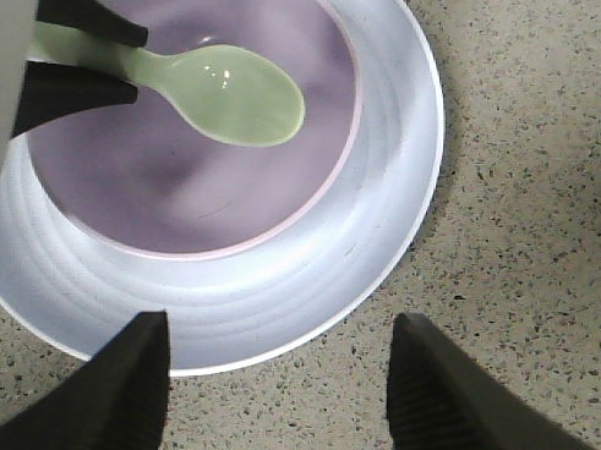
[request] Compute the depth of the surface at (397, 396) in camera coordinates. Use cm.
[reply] 11.5
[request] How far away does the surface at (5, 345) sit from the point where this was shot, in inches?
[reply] 10.3
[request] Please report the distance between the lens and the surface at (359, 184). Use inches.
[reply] 10.4
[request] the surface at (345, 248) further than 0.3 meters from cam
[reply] no
